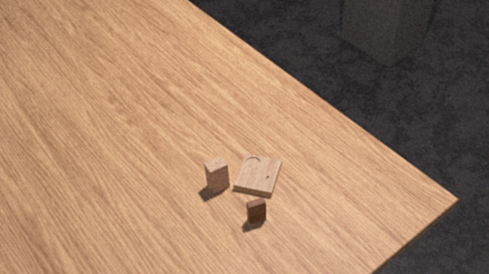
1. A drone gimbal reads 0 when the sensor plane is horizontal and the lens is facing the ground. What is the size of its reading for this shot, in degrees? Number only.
44
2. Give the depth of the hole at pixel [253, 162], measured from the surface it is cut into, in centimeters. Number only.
0.3
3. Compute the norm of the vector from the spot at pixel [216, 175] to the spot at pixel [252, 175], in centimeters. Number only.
7.9
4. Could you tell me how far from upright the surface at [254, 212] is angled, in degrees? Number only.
0
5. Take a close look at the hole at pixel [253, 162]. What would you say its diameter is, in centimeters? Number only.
3.1
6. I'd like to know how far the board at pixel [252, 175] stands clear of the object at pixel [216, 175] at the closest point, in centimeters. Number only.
0.9
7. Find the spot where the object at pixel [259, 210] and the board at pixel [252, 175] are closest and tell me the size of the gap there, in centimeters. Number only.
4.1
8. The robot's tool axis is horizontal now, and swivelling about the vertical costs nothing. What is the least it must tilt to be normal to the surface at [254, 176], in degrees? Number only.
90
